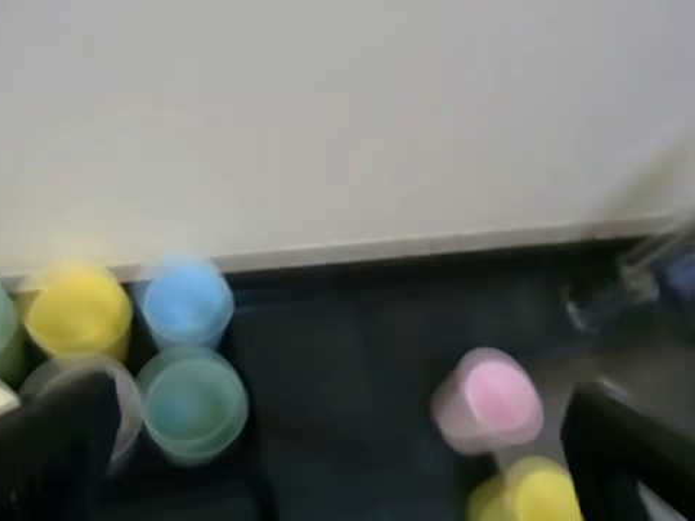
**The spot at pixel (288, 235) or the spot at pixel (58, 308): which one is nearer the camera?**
Measured from the camera, the closer of the spot at pixel (288, 235) and the spot at pixel (58, 308) is the spot at pixel (58, 308).

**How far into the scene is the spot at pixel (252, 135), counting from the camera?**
Relative to the camera, the spot at pixel (252, 135) sits at a depth of 34.1 cm.

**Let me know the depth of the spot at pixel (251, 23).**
The distance from the camera to the spot at pixel (251, 23) is 27.7 cm.

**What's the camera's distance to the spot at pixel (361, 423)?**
The spot at pixel (361, 423) is at a depth of 46.3 cm.

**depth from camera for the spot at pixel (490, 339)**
The z-distance from the camera to the spot at pixel (490, 339) is 58.5 cm.

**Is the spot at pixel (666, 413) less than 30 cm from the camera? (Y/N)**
N

